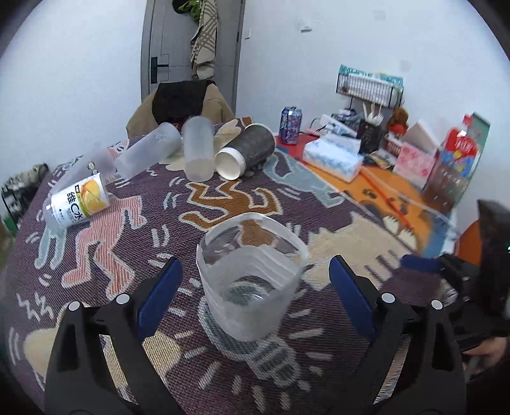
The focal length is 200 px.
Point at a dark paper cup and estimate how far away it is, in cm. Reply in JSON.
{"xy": [249, 150], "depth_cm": 36.6}
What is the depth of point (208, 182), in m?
0.37
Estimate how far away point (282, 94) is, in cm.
122.1
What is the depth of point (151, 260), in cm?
21.4
